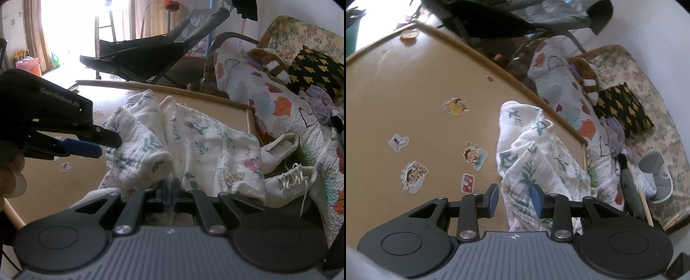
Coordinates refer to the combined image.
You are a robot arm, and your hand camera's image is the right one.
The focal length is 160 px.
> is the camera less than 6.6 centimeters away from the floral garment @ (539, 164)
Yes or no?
no
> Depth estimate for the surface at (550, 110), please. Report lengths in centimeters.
33.2 centimeters
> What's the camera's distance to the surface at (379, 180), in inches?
4.0 inches
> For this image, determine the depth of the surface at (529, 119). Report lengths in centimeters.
21.2 centimeters
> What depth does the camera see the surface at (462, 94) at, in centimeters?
20.7 centimeters
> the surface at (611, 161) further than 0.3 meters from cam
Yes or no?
yes
